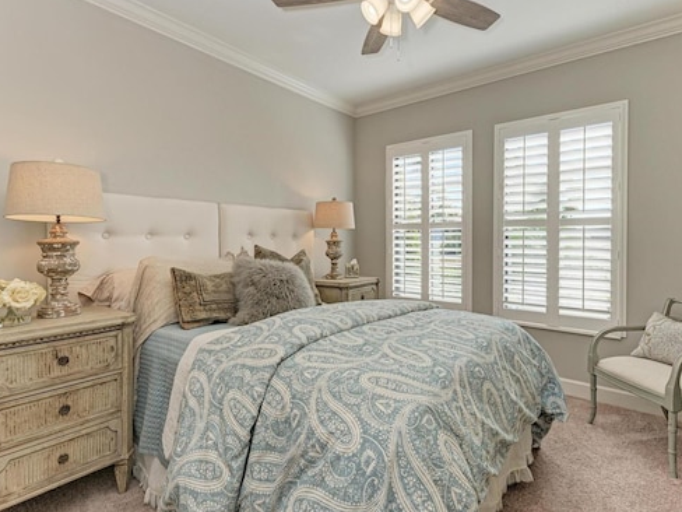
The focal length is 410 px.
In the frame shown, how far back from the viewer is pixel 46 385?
1.72 m

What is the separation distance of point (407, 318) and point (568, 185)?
1918 millimetres

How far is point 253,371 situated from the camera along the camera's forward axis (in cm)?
152

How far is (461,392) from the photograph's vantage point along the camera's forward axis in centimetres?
147

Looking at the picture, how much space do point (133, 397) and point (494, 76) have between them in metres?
3.57

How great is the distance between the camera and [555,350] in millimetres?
3339

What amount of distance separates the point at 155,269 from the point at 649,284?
3251 mm

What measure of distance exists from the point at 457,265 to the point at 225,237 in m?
2.09

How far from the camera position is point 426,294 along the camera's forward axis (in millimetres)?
4023

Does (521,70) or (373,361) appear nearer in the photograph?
(373,361)

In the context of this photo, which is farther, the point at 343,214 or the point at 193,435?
the point at 343,214

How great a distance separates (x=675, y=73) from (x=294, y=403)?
326 centimetres

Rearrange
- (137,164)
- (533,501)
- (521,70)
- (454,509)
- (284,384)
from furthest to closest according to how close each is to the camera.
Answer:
(521,70)
(137,164)
(533,501)
(284,384)
(454,509)

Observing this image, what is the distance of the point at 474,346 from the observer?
1747 millimetres

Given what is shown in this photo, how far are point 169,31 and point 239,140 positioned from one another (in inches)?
34.8

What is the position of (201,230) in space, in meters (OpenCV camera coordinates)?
(-0.99, -0.19, 2.91)

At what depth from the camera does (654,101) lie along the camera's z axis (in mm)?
2824

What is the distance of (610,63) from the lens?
2990mm

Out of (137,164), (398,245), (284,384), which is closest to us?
(284,384)

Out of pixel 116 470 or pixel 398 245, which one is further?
pixel 398 245

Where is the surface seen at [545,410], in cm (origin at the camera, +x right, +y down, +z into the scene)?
(105, 79, 214)

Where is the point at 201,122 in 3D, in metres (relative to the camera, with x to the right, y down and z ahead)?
(-1.03, -0.99, 3.00)

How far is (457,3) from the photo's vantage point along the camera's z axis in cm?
188
